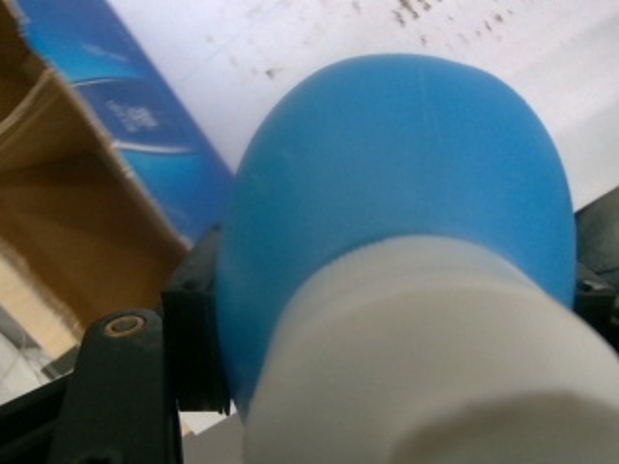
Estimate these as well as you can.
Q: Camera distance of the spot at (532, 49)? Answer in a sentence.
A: It's roughly 0.343m from the lens.
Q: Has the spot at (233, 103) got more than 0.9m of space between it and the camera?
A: no
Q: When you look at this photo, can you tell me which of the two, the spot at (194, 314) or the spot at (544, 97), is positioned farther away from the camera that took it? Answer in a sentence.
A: The spot at (544, 97) is the farther one.
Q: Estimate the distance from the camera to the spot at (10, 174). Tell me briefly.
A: About 0.284m from the camera.
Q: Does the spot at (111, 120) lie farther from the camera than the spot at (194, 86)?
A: no
